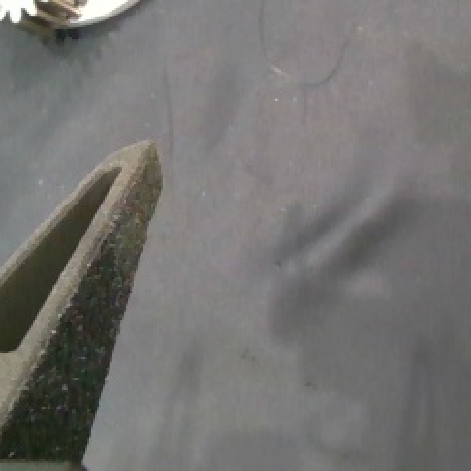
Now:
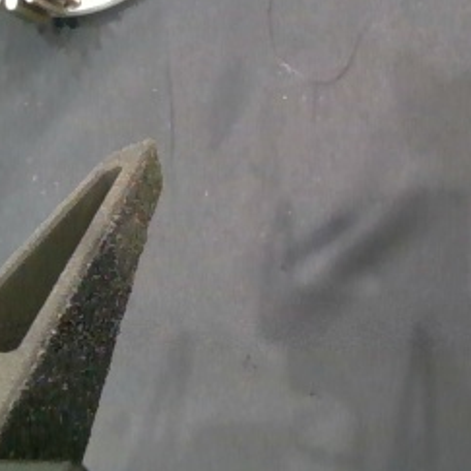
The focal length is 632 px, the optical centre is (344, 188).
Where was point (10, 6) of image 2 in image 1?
[14, 20]
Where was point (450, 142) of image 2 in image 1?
[436, 139]
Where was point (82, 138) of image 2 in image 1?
[85, 144]
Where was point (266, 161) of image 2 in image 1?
[260, 162]
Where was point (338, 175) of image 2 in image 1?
[329, 173]
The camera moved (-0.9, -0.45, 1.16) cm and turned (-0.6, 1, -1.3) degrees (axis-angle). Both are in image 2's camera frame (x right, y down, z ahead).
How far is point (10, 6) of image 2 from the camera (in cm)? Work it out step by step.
Same point in image 1: (14, 20)
Lens distortion: small
With the camera's turn undone = (14, 20) rotated by (0.6, -1, 1.3) degrees = (3, 4)
Parallax in x = 3 − 10 = -7 px, too small to triangulate
Estimated depth ≈ 28.0 cm
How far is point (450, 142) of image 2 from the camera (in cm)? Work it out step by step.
Same point in image 1: (436, 139)
Lens distortion: small
With the camera's turn undone = (436, 139) rotated by (0.6, -1, 1.3) degrees = (426, 134)
Parallax in x = 426 − 450 = -24 px
Pixels from centre = 426 − 344 = 82 px
Depth = (focal length × move right − pixels from centre × move ahead) / parallax = (632 × (-0.9) − 82 × 1.16) / (-24) = (-568.8 − 95.12) / (-24) = -663.92 / (-24) = 27.7 cm
